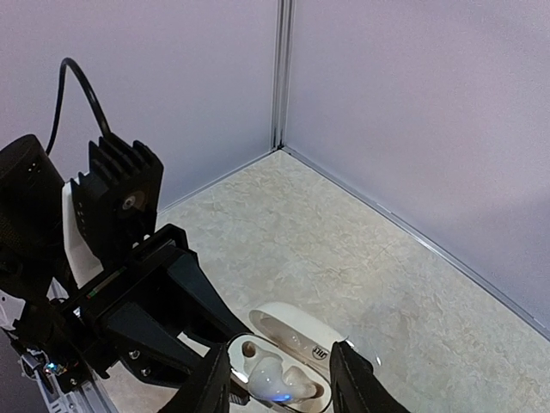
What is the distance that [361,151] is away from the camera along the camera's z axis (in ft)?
2.298

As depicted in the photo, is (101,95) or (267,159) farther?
(267,159)

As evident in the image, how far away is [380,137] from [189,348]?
0.632 metres

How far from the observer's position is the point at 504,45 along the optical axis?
336mm

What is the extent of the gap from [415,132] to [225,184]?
477mm

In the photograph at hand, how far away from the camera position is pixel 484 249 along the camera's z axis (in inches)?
21.61

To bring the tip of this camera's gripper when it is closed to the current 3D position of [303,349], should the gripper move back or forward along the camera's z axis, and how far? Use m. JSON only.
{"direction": "forward", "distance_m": 0.026}

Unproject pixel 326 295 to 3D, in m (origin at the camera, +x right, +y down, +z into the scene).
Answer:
(0.096, 0.173, 0.539)

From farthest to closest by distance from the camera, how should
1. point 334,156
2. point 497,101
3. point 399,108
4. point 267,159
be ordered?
point 267,159 > point 334,156 > point 399,108 > point 497,101

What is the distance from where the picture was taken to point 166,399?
0.380 metres

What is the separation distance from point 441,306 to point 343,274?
8.86 inches

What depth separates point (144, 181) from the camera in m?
0.108

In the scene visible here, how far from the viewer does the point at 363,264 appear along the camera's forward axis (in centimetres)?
59.3

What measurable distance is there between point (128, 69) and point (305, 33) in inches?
16.71

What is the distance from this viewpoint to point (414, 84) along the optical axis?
511 mm

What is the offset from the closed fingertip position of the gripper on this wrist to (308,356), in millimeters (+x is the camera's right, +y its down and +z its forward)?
(13, 15, 26)

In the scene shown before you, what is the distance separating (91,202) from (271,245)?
53.9cm

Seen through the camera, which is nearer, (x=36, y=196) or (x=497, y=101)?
(x=36, y=196)

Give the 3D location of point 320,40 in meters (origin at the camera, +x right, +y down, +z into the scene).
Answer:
(0.105, -0.394, 0.618)

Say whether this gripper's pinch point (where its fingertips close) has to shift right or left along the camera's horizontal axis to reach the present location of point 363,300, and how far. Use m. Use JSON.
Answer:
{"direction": "right", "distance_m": 0.170}

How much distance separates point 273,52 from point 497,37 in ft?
1.781

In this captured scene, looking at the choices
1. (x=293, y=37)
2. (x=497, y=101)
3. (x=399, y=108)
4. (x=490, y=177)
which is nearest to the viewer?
(x=497, y=101)

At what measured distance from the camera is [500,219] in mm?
491

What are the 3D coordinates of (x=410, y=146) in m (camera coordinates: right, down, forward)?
(0.295, -0.129, 0.591)

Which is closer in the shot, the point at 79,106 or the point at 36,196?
the point at 36,196

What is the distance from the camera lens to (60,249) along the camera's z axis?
169mm

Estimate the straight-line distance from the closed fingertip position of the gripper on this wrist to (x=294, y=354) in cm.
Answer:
3.3
